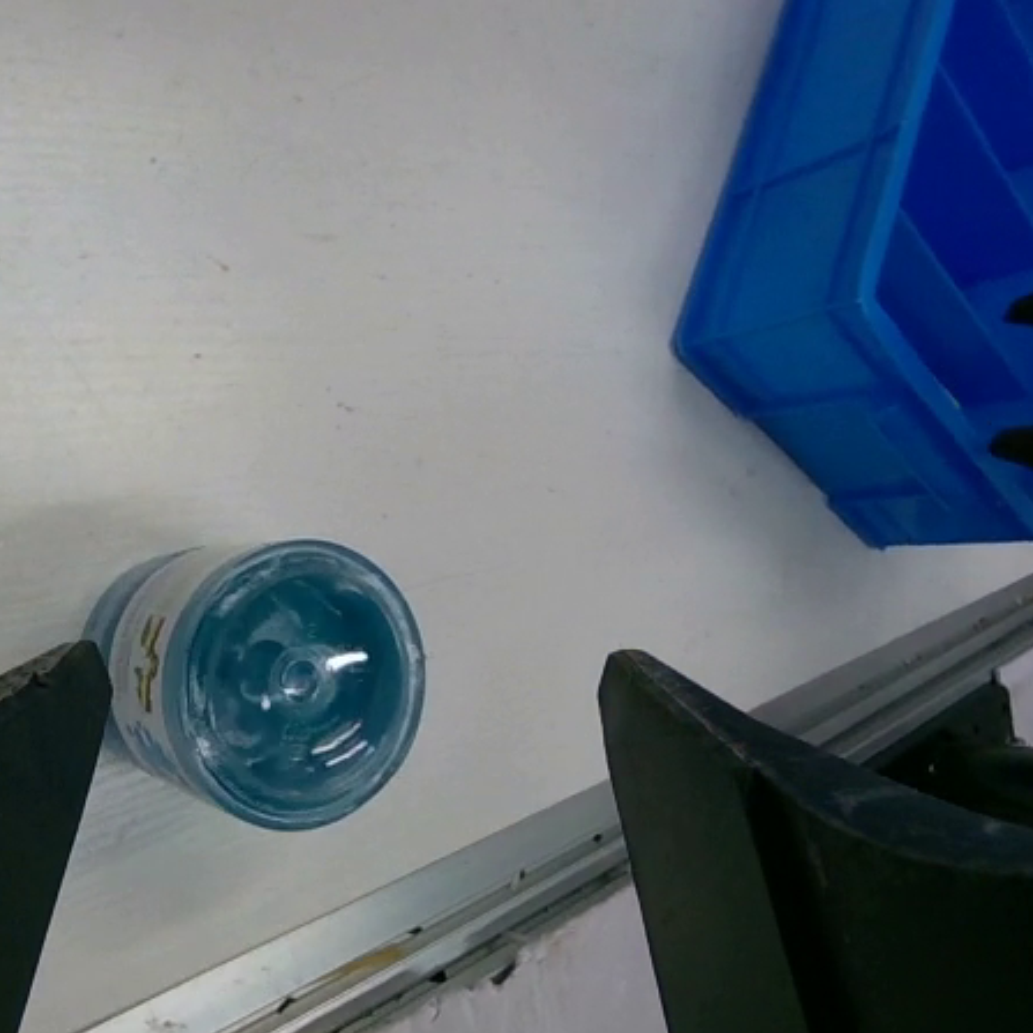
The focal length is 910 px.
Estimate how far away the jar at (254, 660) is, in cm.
19.3
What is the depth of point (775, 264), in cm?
35.1
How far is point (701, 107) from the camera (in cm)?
39.9
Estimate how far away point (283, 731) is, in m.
0.192
